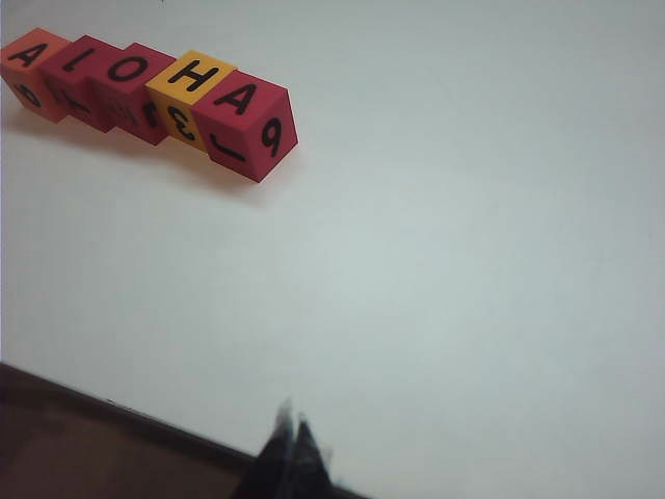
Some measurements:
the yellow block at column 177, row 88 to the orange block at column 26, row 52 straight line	0.155 meters
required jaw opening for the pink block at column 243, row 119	0.069 meters
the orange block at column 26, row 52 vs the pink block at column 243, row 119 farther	the orange block
